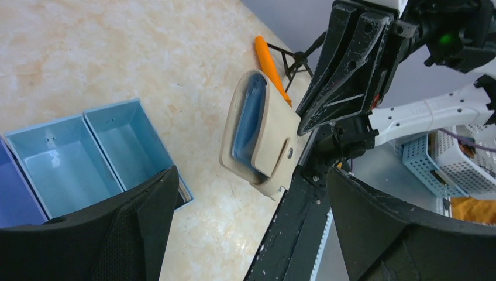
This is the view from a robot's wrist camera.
### Is a small leftward camera yaw a good way to centre the blue tray at pixel (69,175)?
yes

### If the picture stays fixed, which way must the frame move to put the blue tray at pixel (69,175) in the centre, right or left?
left

